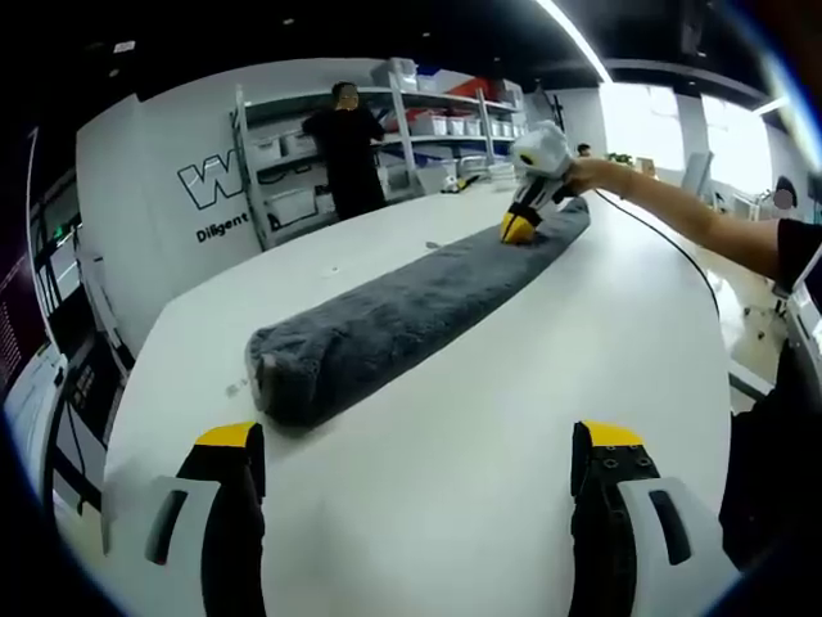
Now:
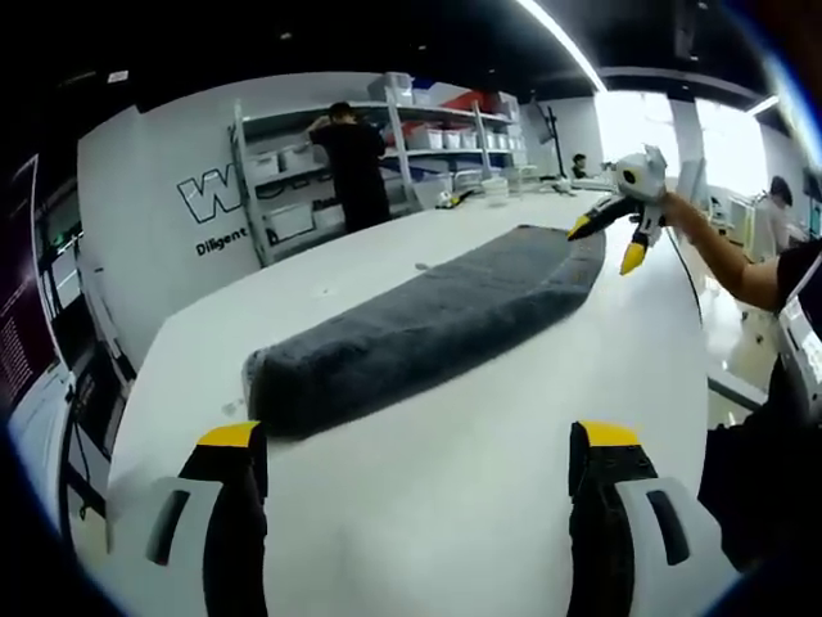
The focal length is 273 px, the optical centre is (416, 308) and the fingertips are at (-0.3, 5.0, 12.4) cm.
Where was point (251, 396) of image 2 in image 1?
[254, 377]
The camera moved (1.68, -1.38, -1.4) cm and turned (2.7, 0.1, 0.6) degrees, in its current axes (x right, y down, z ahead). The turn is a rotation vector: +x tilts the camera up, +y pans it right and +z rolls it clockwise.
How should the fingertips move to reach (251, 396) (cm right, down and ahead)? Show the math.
Match in image 1: (254, 377)
Lens distortion: too large to triangulate
Depth by eye ≈ 18.6 cm
Right of the camera ≈ -13.6 cm
Down from the camera ≈ 7.3 cm
From the fingertips = (right, down, depth) − fingertips = (-13.6, 7.3, 18.6) − (-0.3, 5.0, 12.4) = (-13.3, 2.3, 6.2) cm
Between the fingers? no
